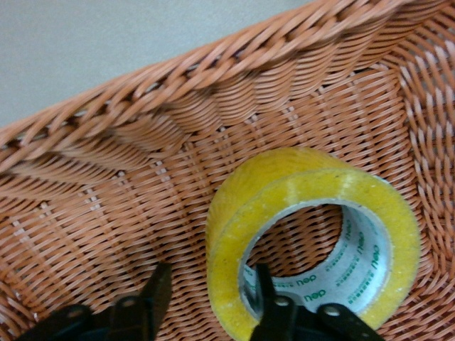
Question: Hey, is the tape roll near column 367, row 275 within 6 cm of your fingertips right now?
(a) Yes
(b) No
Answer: (b) No

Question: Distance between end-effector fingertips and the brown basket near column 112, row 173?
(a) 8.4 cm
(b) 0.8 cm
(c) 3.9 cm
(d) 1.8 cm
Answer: (a) 8.4 cm

